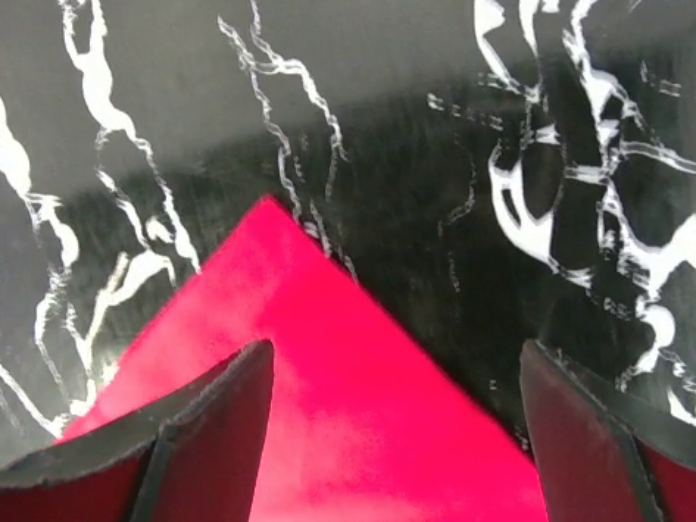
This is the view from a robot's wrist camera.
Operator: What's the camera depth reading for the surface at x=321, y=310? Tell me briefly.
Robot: Somewhere near 15.7 centimetres.
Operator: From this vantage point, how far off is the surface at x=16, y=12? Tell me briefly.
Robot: 16.1 centimetres, roughly.
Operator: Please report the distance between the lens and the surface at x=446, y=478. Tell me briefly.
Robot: 15.8 centimetres.
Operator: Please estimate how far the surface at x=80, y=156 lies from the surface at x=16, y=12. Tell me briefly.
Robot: Estimated: 4.0 centimetres.
